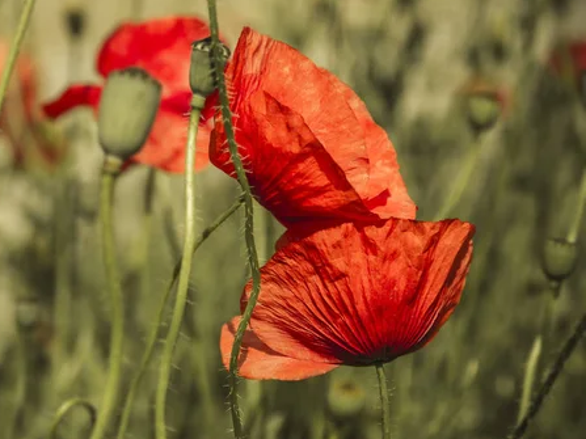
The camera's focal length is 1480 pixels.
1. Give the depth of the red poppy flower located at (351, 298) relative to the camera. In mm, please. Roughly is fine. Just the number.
328
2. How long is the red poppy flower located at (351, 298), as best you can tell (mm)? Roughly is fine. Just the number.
60
